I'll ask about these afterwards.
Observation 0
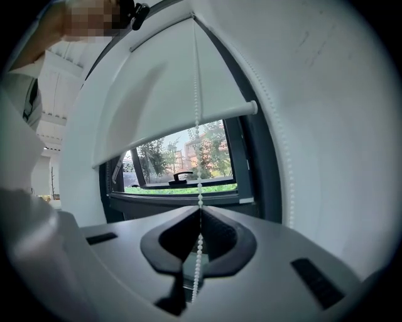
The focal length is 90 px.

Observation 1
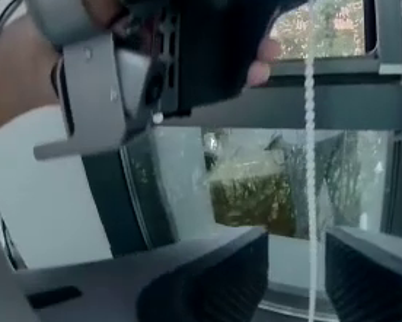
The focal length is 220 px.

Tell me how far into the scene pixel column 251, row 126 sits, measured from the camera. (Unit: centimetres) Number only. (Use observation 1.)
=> 32.3
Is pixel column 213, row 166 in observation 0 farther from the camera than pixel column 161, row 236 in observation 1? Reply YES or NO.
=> NO
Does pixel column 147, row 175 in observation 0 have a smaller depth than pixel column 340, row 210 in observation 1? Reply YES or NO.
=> NO
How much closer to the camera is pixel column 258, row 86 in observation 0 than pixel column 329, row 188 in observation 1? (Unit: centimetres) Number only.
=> 25.2
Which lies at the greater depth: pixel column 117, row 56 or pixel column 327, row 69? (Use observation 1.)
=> pixel column 327, row 69
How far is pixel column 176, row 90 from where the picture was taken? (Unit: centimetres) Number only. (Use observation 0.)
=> 19.8
